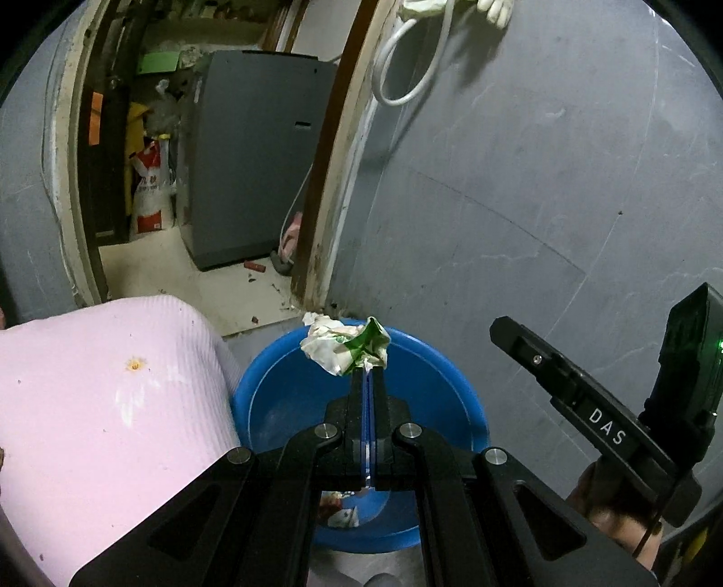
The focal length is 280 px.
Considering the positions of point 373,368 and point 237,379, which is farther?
point 237,379

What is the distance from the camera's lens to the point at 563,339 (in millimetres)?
452

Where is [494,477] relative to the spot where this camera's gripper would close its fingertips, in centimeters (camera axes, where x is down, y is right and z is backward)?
(1.0, 3.4, 7.5)

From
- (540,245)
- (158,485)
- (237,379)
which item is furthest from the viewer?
(540,245)

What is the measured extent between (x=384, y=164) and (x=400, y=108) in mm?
176

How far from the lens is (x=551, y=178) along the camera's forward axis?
0.40 m

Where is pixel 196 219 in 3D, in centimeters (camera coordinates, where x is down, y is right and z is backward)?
(-30.6, -60.0, -83.2)

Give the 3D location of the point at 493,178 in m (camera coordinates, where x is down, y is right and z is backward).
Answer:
(-0.269, 0.278, -0.500)

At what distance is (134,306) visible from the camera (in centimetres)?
17.5

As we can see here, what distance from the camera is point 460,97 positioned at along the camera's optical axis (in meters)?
0.49

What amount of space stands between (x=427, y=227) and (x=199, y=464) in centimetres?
67.5

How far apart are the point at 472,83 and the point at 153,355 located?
29.16 inches

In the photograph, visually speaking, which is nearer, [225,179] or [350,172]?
[350,172]

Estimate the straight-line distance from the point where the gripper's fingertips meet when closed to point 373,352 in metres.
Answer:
0.01

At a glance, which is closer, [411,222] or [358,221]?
[411,222]

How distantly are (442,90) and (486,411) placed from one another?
823 millimetres

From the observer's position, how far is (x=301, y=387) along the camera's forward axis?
0.36 meters

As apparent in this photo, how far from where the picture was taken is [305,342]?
139 millimetres

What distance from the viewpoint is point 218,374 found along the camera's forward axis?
19.0 cm

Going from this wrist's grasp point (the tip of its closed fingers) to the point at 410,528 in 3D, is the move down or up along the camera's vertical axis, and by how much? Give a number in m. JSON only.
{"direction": "down", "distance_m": 0.166}

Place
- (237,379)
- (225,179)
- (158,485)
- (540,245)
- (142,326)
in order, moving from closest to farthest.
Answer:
(158,485) → (142,326) → (237,379) → (540,245) → (225,179)

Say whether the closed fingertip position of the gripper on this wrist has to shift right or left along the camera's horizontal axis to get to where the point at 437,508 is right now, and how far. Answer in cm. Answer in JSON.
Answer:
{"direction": "right", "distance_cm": 1.7}

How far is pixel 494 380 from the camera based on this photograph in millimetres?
601

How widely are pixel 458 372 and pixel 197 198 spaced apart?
3.105 ft

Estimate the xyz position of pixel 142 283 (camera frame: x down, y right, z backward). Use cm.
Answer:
(-8.4, -88.1, -84.5)

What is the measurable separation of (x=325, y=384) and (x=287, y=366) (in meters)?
0.10

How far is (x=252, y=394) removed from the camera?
0.835ft
